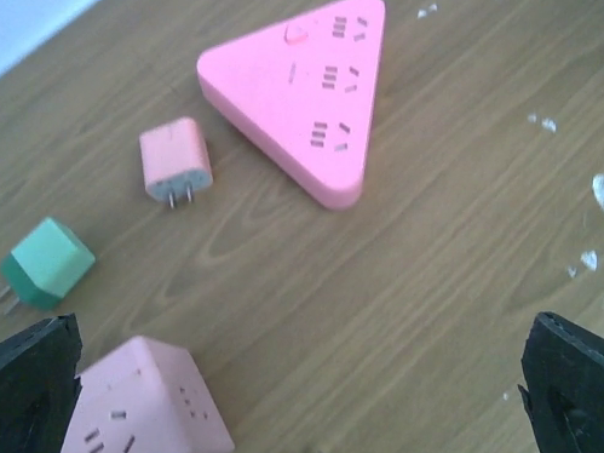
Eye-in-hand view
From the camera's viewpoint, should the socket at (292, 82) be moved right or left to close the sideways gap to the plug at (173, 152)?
left

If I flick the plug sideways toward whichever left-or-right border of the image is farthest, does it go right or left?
right

